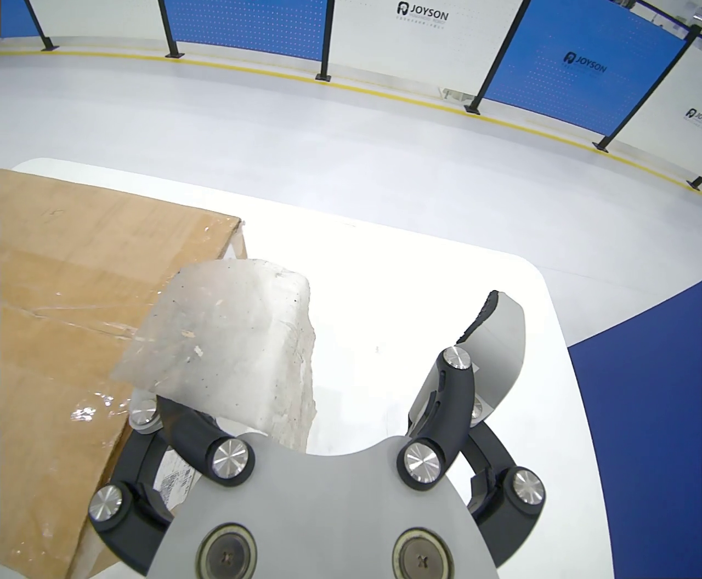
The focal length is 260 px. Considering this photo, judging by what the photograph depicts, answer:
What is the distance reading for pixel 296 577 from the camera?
42 mm

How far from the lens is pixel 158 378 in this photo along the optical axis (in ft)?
0.264

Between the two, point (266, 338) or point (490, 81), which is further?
point (490, 81)

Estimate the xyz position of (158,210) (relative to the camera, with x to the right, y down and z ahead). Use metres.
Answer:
(-0.147, -0.061, 0.219)

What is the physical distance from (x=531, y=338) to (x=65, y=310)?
52.9cm

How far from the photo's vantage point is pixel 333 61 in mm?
2230

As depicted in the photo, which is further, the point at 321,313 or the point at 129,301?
the point at 321,313

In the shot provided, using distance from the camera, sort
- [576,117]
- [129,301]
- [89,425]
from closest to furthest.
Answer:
[89,425], [129,301], [576,117]

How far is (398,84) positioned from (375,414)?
2.939 metres

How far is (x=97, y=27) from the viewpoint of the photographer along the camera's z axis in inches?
85.47

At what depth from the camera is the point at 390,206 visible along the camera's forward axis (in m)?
1.523

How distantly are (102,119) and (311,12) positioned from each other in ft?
5.747

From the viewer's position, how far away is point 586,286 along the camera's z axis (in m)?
1.407

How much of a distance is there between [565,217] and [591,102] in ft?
5.035

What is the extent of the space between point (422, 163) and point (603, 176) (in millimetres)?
1915

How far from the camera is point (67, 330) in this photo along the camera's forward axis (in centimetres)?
15.9

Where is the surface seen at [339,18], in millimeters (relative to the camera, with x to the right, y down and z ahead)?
(51, -2116, 1974)

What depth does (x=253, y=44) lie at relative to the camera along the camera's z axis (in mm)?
2202

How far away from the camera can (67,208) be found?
208 millimetres

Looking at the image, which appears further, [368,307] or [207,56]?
[207,56]

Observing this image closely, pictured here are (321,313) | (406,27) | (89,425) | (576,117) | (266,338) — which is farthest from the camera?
(576,117)

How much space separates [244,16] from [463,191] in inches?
89.40

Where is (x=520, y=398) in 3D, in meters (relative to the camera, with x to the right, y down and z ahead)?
(0.247, 0.154, 0.335)
